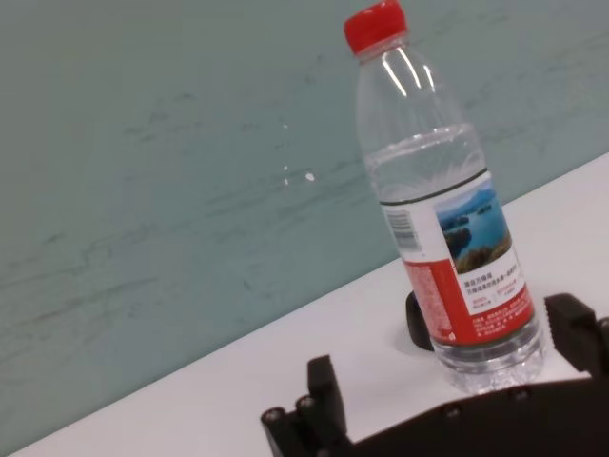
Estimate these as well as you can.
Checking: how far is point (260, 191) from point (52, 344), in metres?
0.240 m

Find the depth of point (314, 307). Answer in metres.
0.592 m

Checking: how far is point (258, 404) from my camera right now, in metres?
0.433 m

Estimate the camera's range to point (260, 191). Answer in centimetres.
58.4 cm

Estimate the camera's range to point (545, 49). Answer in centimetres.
69.6 cm

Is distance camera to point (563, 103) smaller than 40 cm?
no

